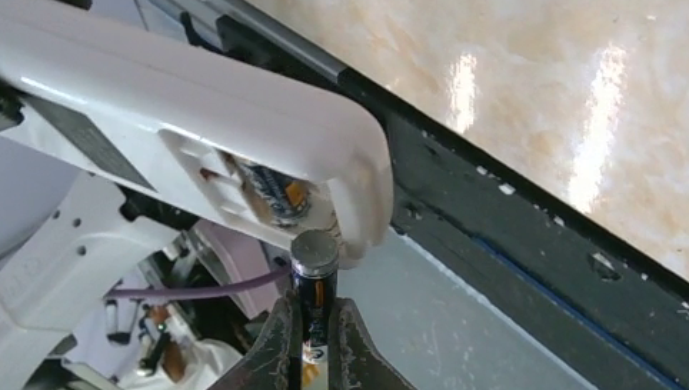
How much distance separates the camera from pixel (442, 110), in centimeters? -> Roughly 35.5 cm from the viewpoint.
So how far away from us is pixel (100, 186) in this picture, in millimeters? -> About 411 mm.
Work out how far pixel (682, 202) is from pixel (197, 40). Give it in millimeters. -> About 463 mm.
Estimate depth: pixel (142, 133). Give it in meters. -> Pixel (142, 133) sits about 0.103 m away.
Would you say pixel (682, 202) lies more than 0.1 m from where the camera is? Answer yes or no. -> Yes.
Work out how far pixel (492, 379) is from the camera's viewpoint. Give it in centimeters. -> 49.8 cm.
